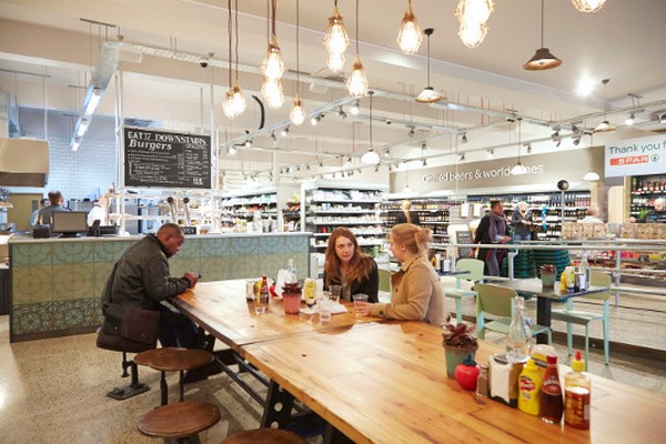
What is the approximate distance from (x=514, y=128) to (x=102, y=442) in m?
12.8

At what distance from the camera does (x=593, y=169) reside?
11641 mm

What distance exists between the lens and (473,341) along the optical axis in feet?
5.26

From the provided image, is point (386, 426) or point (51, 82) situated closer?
point (386, 426)

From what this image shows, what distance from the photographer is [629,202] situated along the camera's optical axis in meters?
10.6

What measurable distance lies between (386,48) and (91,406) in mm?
5895

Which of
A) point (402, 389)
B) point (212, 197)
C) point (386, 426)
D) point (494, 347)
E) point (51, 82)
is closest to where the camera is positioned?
point (386, 426)

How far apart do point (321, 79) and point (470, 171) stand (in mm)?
9081

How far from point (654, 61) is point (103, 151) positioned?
14.0 metres

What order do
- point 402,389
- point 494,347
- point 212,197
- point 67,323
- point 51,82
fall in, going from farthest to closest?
point 51,82 → point 212,197 → point 67,323 → point 494,347 → point 402,389

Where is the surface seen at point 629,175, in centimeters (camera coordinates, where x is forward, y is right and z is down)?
(1054, 707, -110)

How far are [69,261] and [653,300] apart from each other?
8344 millimetres

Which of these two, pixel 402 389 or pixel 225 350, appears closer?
pixel 402 389

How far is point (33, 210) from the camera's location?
40.1 ft

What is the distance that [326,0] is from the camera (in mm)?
5219

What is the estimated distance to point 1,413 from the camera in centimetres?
322

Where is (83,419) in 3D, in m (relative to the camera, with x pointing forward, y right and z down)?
(3.12, -1.76, 1.39)

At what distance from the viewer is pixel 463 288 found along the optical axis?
25.2ft

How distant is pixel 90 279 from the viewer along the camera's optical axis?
541 cm

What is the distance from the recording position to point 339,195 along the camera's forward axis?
34.0 feet

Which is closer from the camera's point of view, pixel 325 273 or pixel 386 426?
pixel 386 426

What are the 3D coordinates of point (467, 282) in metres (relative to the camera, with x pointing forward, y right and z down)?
(8.41, 2.56, 1.15)

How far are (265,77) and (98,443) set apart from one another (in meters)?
2.73
